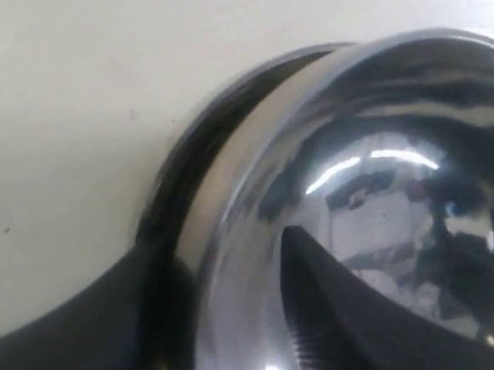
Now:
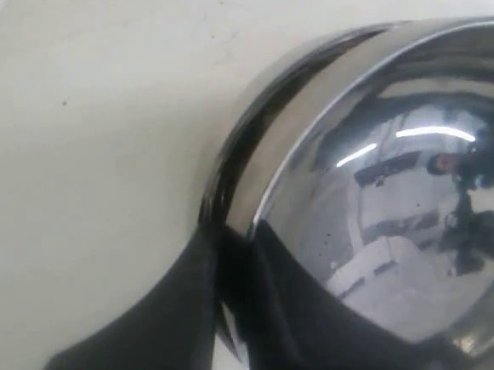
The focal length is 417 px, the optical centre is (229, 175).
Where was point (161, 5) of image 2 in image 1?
[121, 115]
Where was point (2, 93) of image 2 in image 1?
out of view
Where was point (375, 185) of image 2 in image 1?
moved
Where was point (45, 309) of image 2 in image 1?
out of view
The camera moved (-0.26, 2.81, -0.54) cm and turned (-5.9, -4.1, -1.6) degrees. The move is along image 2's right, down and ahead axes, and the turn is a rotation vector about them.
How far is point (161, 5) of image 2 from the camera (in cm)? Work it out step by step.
Same point in image 1: (121, 115)
Lens distortion: small
Without the rotation = (121, 115) rotated by (5.9, 4.1, 1.6) degrees = (153, 69)
Parallax in y = 69 − 5 = 64 px
Pixels from centre = 69 − 175 = -106 px
Depth = (focal length × move down − pixels from centre × move ahead) / parallax = (417 × 2.81 − (-106) × (-0.54)) / 64 = (1171.77 − 57.24) / 64 = 1114.53 / 64 = 17.4 cm
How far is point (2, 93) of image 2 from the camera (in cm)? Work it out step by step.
Same point in image 1: out of view, so can't triangulate
Depth ≈ 16.9 cm
